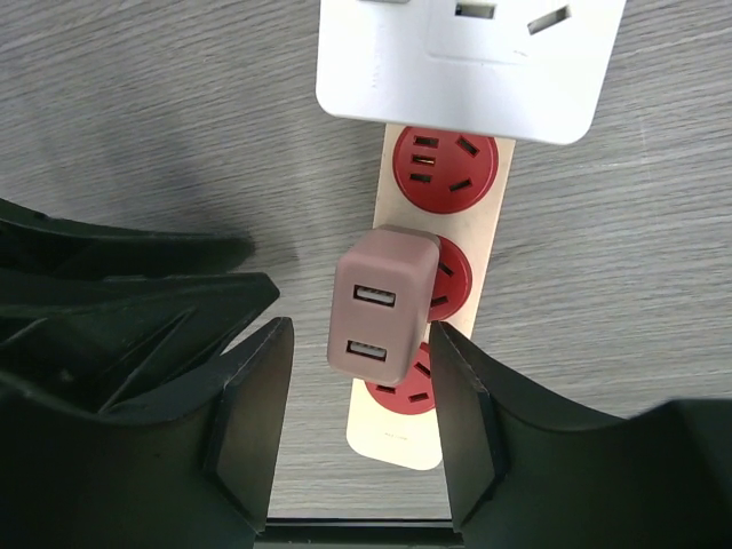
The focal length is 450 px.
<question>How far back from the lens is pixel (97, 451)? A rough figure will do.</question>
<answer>2 inches</answer>
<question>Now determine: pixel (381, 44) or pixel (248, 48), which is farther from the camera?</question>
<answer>pixel (248, 48)</answer>
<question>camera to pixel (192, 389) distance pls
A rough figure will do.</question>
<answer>3 inches</answer>
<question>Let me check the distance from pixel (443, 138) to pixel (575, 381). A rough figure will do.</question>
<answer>5 inches</answer>
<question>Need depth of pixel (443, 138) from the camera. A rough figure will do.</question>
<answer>6 inches</answer>
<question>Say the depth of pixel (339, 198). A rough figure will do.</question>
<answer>8 inches</answer>
